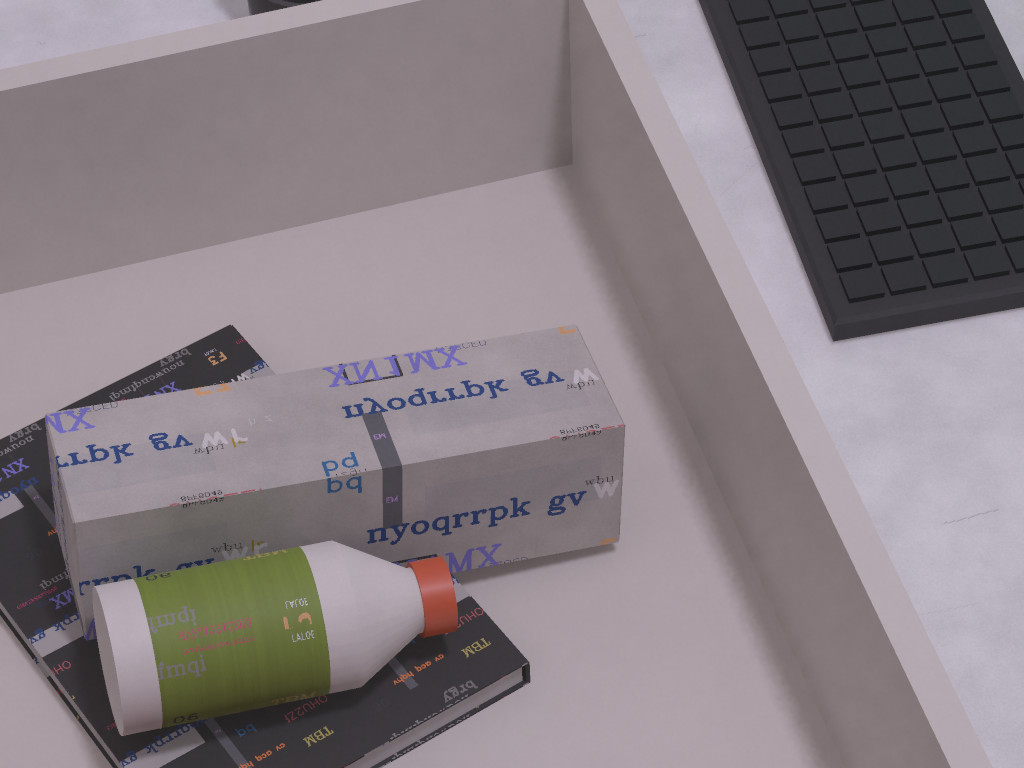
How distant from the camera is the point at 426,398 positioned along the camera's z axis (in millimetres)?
1244

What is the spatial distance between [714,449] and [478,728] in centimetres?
16.2

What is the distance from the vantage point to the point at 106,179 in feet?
4.47

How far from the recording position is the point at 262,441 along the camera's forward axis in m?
1.22

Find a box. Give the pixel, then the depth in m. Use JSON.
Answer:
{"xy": [347, 464], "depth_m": 1.213}

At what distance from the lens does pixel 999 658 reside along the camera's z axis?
124.0cm

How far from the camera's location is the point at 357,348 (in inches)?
53.64

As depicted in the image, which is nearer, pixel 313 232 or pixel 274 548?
pixel 274 548

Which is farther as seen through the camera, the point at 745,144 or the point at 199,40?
the point at 745,144

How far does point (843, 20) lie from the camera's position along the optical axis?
147.8 centimetres

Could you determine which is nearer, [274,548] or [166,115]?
[274,548]

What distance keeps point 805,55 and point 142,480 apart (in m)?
0.43

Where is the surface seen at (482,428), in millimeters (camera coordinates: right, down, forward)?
(-12, 18, 1231)

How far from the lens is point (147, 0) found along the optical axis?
1.53 m

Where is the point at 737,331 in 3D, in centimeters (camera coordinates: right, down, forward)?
(8.8, -2.0, 120.8)

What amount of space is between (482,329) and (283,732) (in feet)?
0.79

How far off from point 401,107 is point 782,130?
0.18 meters

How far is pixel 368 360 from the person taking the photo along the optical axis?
4.141 ft
